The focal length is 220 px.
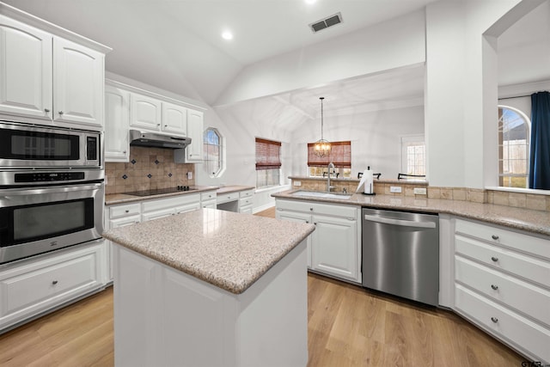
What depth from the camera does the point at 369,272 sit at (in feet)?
6.95

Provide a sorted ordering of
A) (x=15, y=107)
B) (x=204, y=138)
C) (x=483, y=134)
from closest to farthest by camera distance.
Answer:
(x=15, y=107) < (x=483, y=134) < (x=204, y=138)

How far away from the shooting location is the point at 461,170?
2.19 metres

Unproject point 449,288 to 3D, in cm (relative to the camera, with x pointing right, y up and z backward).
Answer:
(143, -86, -179)

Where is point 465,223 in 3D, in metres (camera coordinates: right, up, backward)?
(1.45, -0.31, -1.68)

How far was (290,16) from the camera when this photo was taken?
8.47 feet

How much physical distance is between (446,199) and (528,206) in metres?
0.57

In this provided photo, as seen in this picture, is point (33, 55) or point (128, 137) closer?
point (33, 55)

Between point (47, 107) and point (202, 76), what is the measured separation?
89.0 inches

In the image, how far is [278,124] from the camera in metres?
6.71

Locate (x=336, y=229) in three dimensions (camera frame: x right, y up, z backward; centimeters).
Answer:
(63, -48, -227)

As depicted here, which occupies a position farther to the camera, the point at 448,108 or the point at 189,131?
the point at 189,131

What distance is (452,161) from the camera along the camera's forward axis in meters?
2.23

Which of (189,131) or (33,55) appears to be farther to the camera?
(189,131)

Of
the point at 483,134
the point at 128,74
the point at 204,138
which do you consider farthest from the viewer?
the point at 204,138

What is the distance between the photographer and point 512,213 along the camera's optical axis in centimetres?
160

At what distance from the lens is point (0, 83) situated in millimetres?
1552

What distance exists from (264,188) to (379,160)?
11.2 feet

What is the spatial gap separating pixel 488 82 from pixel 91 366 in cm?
382

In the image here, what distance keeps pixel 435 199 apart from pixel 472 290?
35.6 inches

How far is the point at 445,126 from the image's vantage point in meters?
2.26

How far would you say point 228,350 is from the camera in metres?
0.72

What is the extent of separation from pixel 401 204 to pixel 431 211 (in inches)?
8.8
